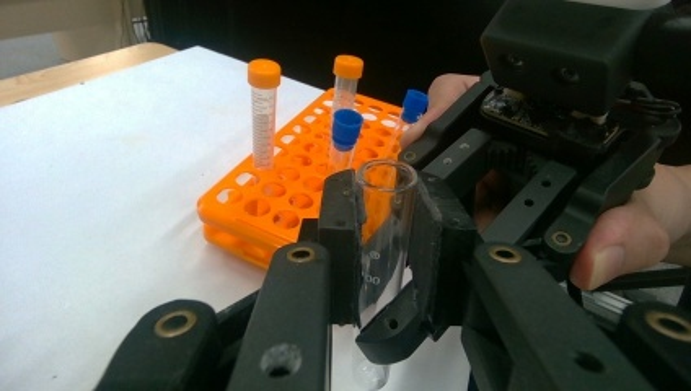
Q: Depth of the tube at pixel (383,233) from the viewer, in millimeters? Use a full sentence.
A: The distance between the lens and the tube at pixel (383,233) is 92mm.
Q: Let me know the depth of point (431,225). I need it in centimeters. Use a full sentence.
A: Point (431,225) lies at roughly 8.1cm from the camera.
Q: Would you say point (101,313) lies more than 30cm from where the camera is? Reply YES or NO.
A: NO.
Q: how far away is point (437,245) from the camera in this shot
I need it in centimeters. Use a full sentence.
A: Point (437,245) lies at roughly 7.9cm from the camera.
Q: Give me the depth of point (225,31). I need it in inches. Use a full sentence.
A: The estimated depth of point (225,31) from the camera is 51.6in.
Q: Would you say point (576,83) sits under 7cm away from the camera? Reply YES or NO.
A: NO.
